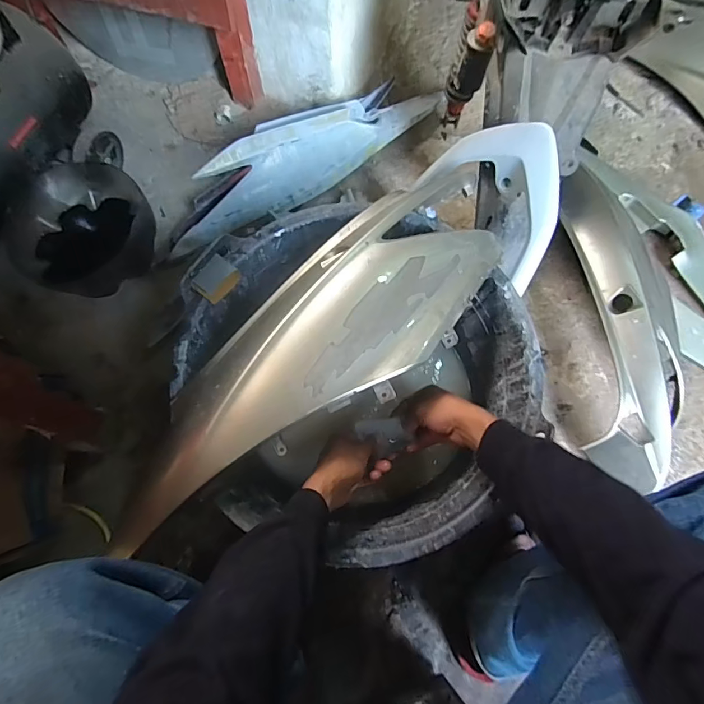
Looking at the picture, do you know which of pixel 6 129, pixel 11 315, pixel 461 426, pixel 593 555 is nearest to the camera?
pixel 593 555

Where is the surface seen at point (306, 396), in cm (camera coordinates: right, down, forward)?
(-4.9, 4.8, 46.7)

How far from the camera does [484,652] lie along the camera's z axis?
573mm

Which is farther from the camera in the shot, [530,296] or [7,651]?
[530,296]

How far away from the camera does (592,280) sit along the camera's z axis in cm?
73.3

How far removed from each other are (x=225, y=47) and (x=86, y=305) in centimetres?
55.1

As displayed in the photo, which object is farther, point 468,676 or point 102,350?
point 102,350

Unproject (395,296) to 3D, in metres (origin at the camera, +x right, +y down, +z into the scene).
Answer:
(0.052, -0.066, 0.512)

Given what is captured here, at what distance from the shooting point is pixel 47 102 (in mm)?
745

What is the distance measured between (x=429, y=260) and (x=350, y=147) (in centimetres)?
47.0

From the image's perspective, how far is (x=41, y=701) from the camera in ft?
0.834

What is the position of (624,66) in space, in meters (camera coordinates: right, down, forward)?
(0.656, -0.687, 1.038)

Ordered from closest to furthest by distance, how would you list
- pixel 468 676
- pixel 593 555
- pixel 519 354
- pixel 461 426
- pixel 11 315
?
pixel 593 555 → pixel 461 426 → pixel 519 354 → pixel 468 676 → pixel 11 315

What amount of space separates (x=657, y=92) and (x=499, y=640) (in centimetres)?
123.4

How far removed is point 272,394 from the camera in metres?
0.467

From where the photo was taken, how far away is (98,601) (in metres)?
0.302

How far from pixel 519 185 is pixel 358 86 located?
1.798ft

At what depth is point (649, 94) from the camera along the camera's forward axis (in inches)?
40.54

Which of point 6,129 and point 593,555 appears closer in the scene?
point 593,555

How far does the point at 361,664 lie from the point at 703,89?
4.627ft

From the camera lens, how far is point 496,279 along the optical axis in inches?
23.41

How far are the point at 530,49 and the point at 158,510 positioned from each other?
78.7 centimetres

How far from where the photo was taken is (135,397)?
773mm
